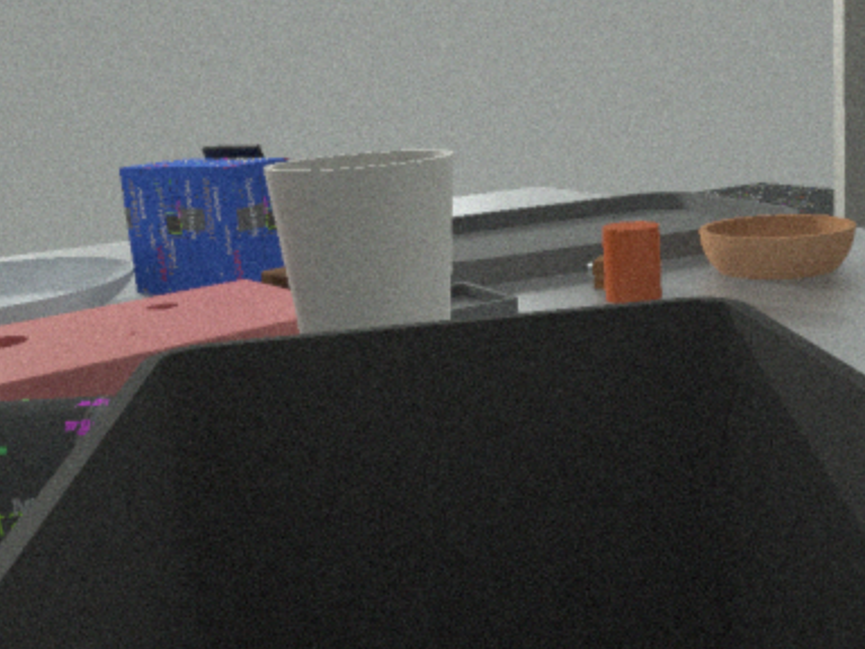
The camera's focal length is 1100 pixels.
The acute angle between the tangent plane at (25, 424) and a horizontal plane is 26 degrees.
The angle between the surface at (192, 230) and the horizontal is 90 degrees.
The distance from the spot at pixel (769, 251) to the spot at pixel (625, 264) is 10 cm.
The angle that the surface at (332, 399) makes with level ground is 90 degrees.
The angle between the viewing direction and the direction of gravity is 77 degrees.
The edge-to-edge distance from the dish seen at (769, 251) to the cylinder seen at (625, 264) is 5 cm.
